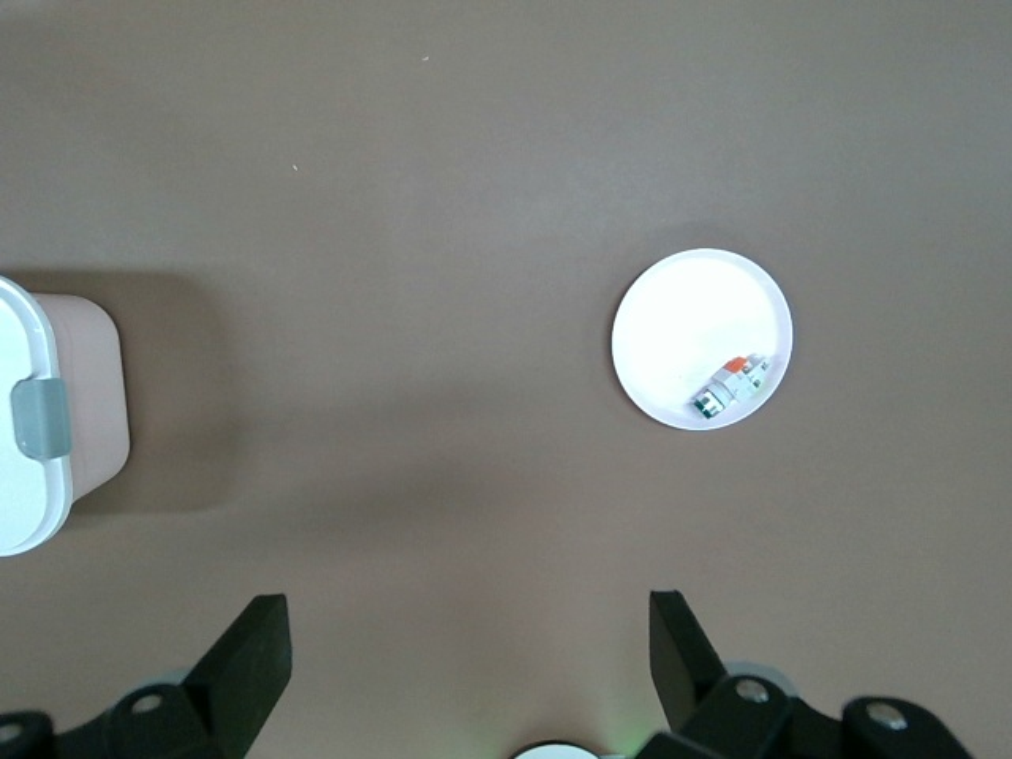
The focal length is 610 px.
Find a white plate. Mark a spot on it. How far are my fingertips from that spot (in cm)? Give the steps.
Where the fingertips would meet: pixel (469, 604), depth ≈ 16.4 cm
White plate: pixel (704, 307), depth ≈ 62.6 cm
Forward = object depth - fingertip depth = 62.6 - 16.4 = 46.2 cm
Right of the fingertips ≈ 21.0 cm
Down from the fingertips ≈ -13.6 cm
Total distance = sqrt(forward^2 + right^2 + down^2) = sqrt(46.2^2 + 21.0^2 + (-13.6)^2) = 52.5 cm
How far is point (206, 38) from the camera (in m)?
0.588
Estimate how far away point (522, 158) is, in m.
0.608
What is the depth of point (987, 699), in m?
0.704
